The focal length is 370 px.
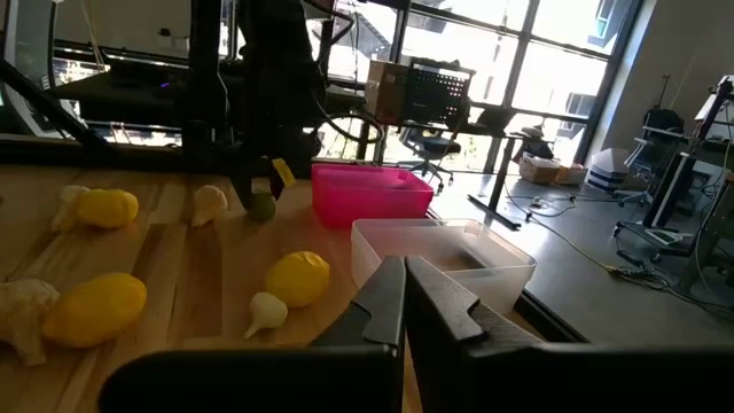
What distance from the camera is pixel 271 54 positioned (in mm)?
427

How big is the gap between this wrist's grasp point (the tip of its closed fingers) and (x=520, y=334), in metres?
0.048

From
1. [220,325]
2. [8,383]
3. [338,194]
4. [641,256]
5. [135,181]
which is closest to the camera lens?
[8,383]

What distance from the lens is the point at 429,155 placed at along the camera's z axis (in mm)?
3674

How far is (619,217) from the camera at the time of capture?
12.941 feet

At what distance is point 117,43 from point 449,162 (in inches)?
135.19

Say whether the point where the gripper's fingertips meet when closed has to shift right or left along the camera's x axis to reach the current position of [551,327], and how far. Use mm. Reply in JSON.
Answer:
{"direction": "right", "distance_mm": 176}

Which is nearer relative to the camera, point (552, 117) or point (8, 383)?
point (8, 383)

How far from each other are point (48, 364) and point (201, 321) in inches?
4.11

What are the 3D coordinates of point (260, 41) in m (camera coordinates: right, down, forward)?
(-0.129, -0.189, 0.424)

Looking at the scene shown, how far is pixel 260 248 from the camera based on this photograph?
0.474 m

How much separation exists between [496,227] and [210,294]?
2.990 meters

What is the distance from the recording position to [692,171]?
134.80 inches

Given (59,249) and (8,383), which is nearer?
(8,383)

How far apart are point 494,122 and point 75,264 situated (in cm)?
294.8

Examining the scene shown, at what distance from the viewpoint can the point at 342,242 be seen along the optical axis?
1.728 ft

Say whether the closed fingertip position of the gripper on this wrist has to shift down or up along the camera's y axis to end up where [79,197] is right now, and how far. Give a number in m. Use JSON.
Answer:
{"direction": "up", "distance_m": 0.030}

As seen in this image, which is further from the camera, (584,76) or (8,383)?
(584,76)

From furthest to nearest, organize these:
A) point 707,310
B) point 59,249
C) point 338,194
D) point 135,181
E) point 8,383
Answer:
point 707,310 → point 135,181 → point 338,194 → point 59,249 → point 8,383

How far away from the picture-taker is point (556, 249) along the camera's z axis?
2889 mm

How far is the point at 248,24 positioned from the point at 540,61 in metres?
4.736

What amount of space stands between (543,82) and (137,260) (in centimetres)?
494.9

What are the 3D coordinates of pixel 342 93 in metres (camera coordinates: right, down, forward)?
(-0.093, -0.339, 1.108)

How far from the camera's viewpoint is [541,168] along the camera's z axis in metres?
4.668

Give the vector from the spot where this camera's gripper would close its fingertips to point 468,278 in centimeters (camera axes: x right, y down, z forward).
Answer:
(8.2, 5.0, 25.5)

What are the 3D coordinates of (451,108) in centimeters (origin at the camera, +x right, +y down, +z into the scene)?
(53.0, -67.9, 255.2)

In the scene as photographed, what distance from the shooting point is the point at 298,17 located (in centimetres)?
44.5
